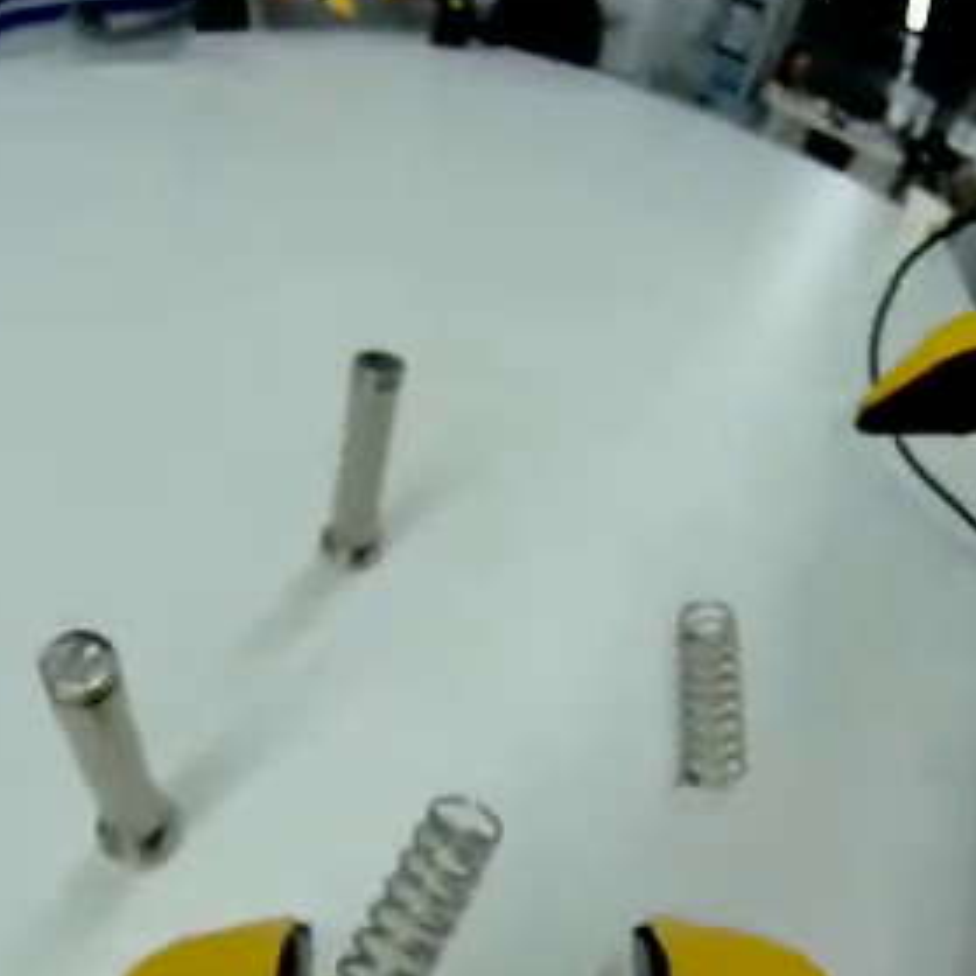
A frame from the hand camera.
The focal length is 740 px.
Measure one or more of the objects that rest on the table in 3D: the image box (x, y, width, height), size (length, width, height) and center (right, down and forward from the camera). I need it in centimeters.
1. metal bolt: [38, 630, 140, 234], [1.3, 1.2, 5.8], [-6.1, 4.5, 10.3] cm

